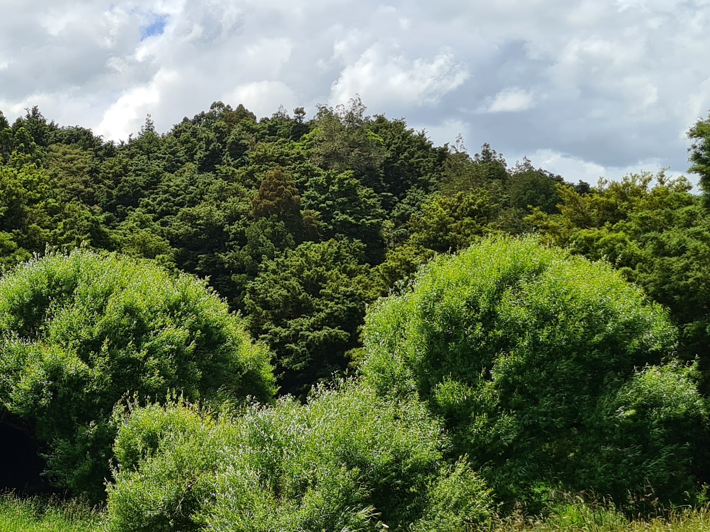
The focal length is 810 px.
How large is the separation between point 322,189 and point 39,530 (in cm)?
4772

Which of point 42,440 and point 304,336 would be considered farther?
point 304,336

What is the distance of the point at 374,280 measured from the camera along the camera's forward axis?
159 ft

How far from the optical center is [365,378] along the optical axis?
83.7 ft

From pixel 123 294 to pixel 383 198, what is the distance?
46.5 m

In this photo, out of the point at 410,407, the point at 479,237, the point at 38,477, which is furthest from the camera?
the point at 479,237

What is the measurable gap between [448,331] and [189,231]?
39.4m

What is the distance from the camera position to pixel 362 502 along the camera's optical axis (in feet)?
55.1

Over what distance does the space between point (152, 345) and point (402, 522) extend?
14.3m

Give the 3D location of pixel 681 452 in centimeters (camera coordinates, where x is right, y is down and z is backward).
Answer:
(865, 515, -2401)

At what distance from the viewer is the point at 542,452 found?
23381 millimetres

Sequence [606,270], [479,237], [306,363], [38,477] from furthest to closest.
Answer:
[306,363] → [479,237] → [38,477] → [606,270]

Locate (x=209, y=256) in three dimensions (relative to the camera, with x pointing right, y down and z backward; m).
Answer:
(-11.04, -0.62, -59.49)

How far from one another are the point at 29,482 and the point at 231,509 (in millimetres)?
19688

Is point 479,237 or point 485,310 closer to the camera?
point 485,310

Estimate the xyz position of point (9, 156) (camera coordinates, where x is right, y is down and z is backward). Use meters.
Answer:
(-32.60, -10.24, -72.15)

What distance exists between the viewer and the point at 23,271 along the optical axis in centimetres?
2946

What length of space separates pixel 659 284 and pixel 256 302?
2796 cm

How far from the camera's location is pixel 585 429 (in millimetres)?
23573

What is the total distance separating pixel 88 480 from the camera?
27.0 m

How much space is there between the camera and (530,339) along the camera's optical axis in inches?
906

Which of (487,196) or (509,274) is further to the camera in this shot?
(487,196)

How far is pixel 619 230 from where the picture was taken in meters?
36.2
